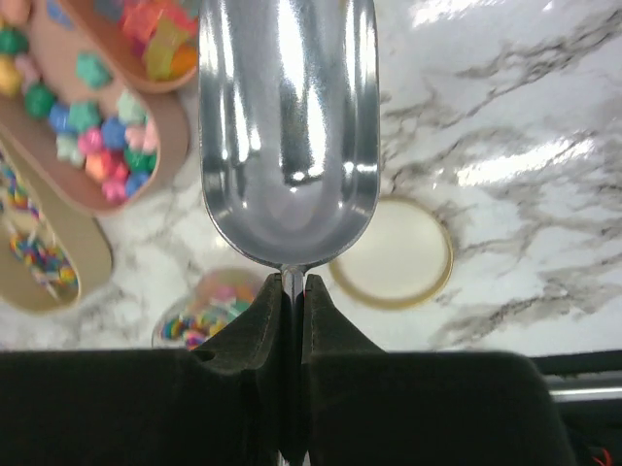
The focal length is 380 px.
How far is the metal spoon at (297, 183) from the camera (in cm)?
13.0
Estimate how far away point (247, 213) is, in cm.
13.2
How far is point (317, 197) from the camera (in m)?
0.135
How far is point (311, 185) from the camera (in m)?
0.136
